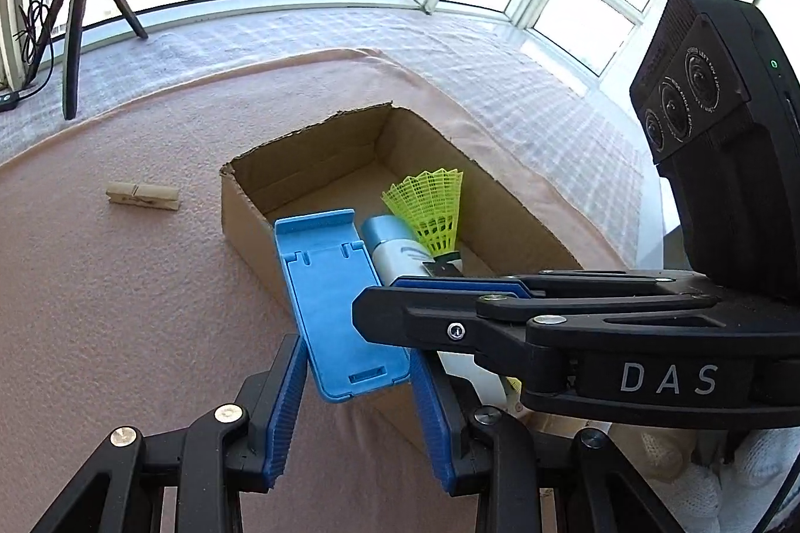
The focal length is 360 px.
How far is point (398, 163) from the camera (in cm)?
31.4
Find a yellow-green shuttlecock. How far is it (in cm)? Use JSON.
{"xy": [426, 200], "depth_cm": 25.0}
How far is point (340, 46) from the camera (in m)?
0.49
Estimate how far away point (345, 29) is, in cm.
54.1
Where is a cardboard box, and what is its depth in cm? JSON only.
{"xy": [335, 163], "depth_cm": 28.3}
